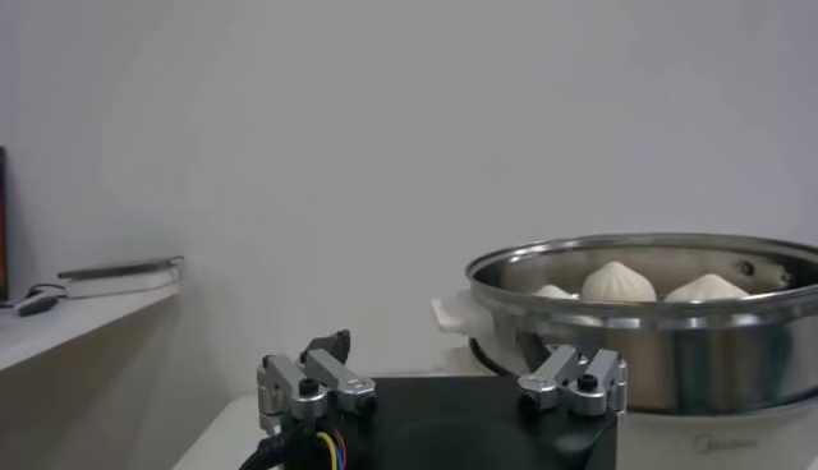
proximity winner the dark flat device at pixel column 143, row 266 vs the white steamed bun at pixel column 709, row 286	The white steamed bun.
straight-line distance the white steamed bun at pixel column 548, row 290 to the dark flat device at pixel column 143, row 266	58.3 cm.
